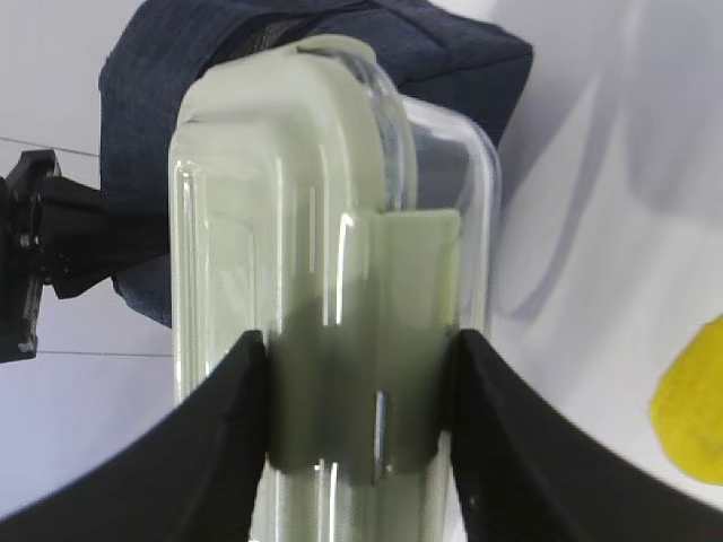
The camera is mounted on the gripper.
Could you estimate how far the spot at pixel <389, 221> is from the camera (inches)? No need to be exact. About 4 in from the camera.
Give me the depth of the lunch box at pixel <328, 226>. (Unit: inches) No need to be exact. That's 4 in.
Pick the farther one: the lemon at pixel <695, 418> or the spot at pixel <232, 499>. The lemon at pixel <695, 418> lies farther out.
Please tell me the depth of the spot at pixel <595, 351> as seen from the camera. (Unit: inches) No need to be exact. 11 in or so.
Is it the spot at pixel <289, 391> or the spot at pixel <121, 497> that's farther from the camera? The spot at pixel <289, 391> is deeper.
